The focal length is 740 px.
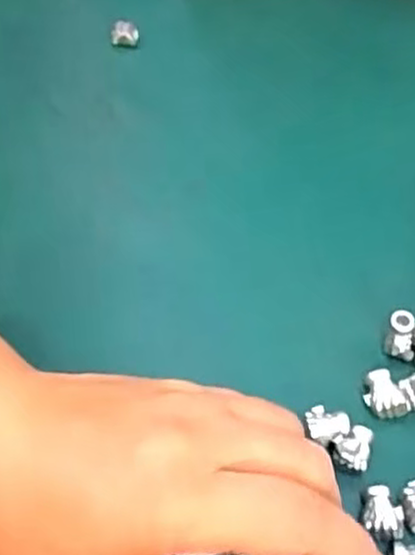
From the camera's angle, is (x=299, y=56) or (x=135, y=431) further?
(x=299, y=56)

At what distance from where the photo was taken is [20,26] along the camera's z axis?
1.206 ft

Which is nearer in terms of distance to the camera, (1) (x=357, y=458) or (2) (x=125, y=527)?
(2) (x=125, y=527)

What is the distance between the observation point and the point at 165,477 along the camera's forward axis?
200mm

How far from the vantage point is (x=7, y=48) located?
0.362 m

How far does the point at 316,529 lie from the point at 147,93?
217 millimetres

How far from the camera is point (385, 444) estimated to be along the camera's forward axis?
0.269 meters

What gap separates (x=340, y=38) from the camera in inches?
14.02

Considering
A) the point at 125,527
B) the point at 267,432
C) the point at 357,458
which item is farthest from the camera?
the point at 357,458

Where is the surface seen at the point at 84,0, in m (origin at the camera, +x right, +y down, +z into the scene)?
(-0.061, -0.138, 0.376)

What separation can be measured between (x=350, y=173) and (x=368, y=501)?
0.468 feet

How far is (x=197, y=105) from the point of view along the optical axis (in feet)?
1.109

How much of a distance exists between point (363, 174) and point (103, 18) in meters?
0.151

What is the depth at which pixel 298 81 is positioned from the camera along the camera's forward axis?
345 millimetres

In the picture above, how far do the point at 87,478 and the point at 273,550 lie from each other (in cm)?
5.5

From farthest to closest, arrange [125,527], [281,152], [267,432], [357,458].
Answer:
[281,152] > [357,458] > [267,432] > [125,527]

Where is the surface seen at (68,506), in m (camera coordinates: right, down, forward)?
(-0.037, 0.062, 0.199)

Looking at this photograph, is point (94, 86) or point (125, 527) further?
point (94, 86)

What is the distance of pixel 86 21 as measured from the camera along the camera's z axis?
36.8 cm

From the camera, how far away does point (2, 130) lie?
0.335 m

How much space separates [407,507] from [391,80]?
20.0cm

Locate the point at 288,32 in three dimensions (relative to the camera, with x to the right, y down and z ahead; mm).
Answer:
(39, -118, 360)

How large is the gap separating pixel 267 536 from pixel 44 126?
0.213 meters
